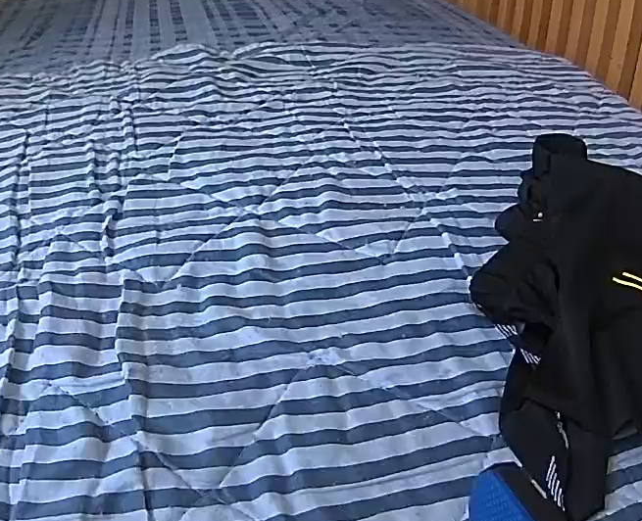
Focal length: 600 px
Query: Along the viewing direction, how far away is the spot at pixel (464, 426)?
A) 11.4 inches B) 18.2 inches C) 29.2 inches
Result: A
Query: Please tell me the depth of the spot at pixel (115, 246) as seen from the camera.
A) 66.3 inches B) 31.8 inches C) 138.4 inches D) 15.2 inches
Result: D
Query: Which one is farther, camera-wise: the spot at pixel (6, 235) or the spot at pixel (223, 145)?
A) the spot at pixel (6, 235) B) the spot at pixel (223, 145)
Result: B
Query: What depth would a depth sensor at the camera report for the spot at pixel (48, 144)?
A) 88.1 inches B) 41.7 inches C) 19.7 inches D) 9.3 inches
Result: C
